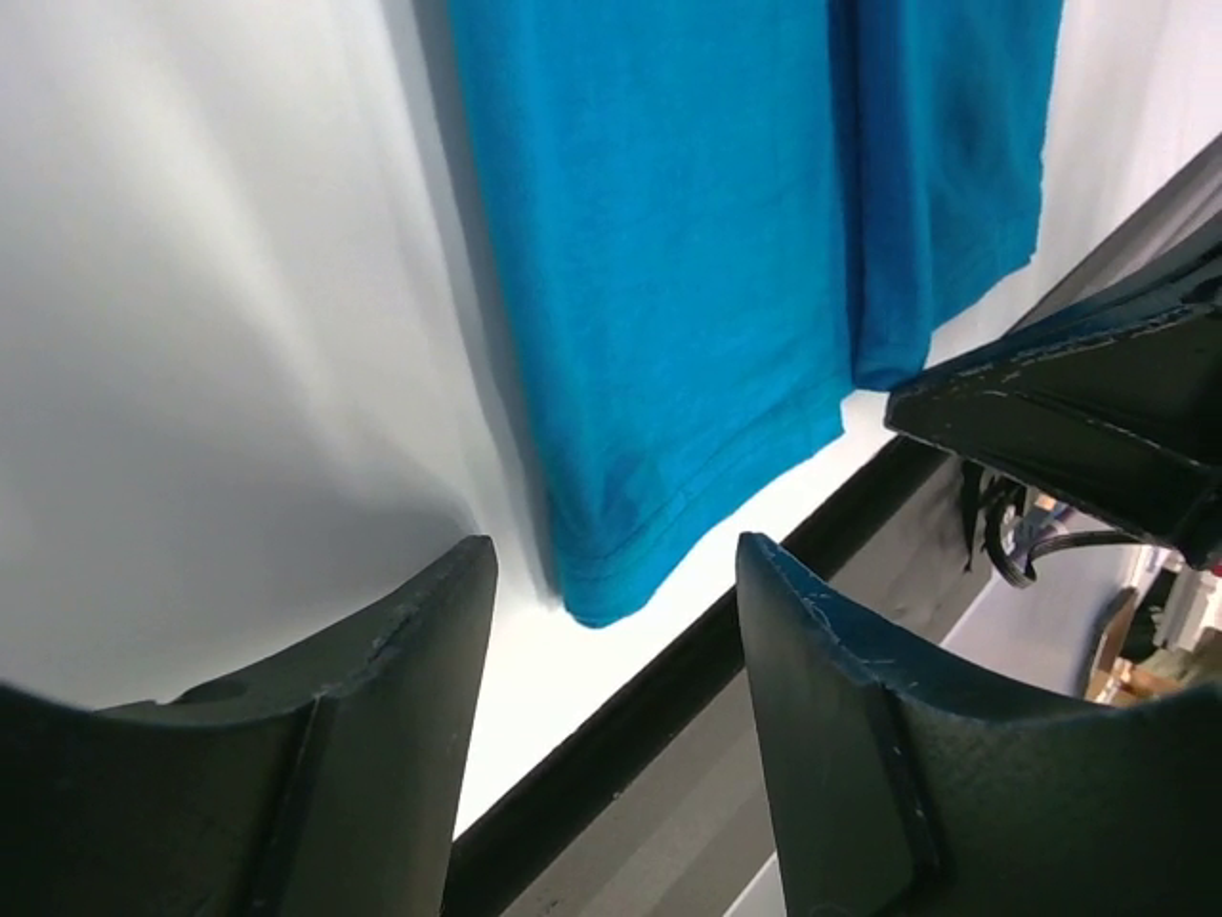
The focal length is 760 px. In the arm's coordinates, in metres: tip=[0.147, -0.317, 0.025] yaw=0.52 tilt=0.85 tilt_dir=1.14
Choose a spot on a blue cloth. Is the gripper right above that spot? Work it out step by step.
Blue cloth: pixel (663, 144)
Where the gripper would land: (590, 536)
Offset right in the picture: about 0.024 m
Offset up in the picture: about 0.073 m
Picture right, in the arm's axes = (cos(yaw), sin(yaw)) = (cos(0.52), sin(0.52)) = (0.868, 0.497)
Picture up, in the arm's axes = (-sin(yaw), cos(yaw)) = (-0.497, 0.868)
Move = offset right * picture right + offset up * picture up = 0.024 * (0.868, 0.497) + 0.073 * (-0.497, 0.868) = (-0.015, 0.075) m
New position = tip + move = (0.147, -0.317) + (-0.015, 0.075) = (0.132, -0.242) m
Distance to move = sqrt((-0.015)^2 + 0.075^2) = 0.076 m
Lined up (within 0.02 m)? 0.076 >= 0.02, so no
